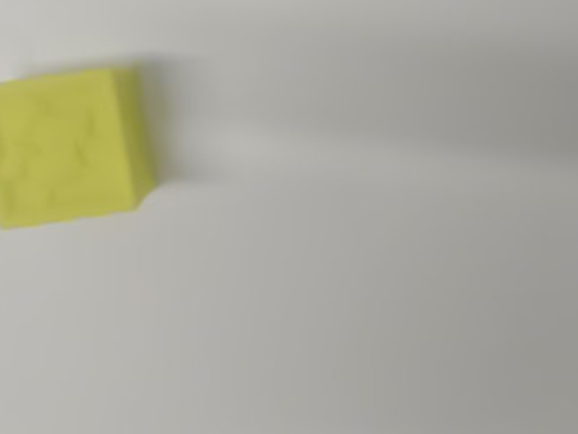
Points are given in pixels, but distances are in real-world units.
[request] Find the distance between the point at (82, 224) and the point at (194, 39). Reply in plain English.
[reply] About 3.8 inches, straight-line.
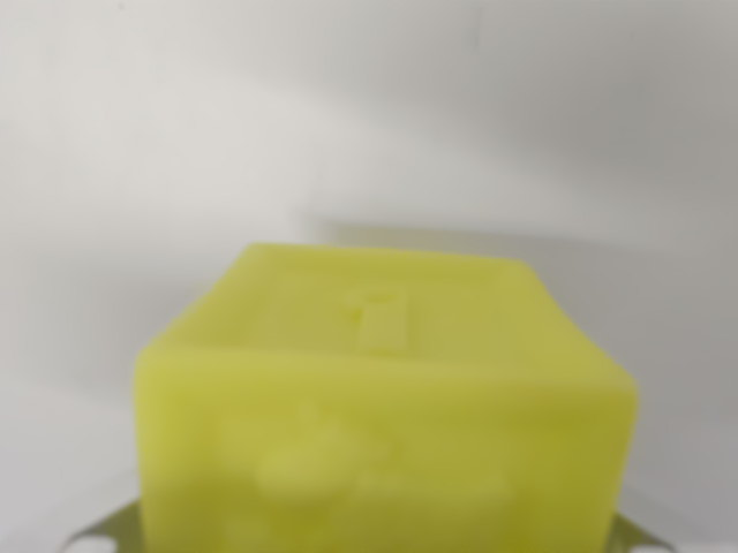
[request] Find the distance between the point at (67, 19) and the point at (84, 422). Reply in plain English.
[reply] About 3.8 inches, straight-line.
